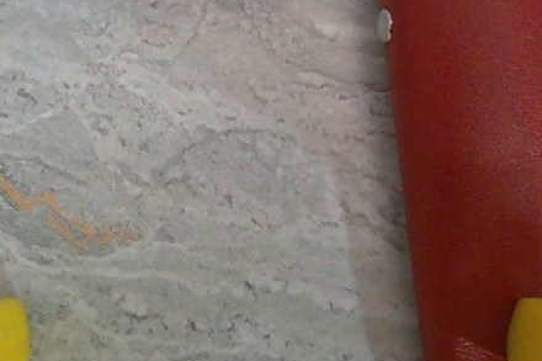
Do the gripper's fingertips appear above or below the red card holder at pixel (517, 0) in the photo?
below

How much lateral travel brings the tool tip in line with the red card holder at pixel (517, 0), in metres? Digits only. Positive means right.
0.044

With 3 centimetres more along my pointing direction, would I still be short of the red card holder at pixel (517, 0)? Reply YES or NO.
NO

